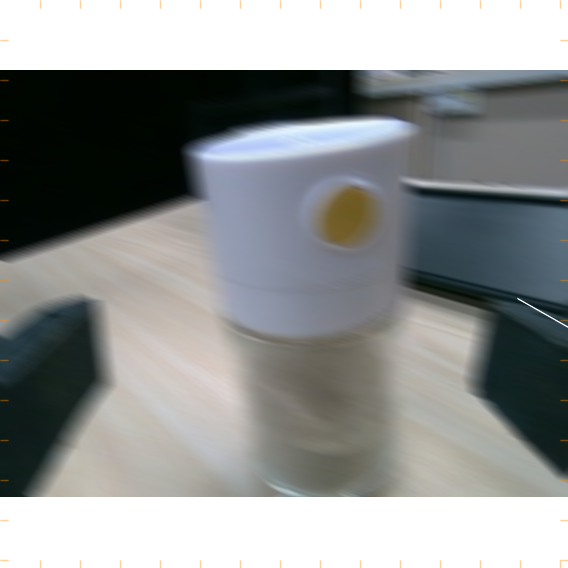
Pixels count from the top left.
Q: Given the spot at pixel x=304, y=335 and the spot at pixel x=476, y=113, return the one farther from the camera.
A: the spot at pixel x=476, y=113
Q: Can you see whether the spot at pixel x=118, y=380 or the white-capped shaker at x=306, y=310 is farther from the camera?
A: the spot at pixel x=118, y=380
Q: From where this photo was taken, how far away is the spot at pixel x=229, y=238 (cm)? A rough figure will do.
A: about 9 centimetres
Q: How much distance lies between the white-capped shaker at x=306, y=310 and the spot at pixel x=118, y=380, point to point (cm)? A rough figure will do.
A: about 16 centimetres
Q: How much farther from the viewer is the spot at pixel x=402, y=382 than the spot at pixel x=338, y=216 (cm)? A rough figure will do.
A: about 11 centimetres
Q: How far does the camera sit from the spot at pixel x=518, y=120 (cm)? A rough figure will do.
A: about 135 centimetres
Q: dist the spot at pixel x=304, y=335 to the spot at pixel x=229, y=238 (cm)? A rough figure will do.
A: about 3 centimetres
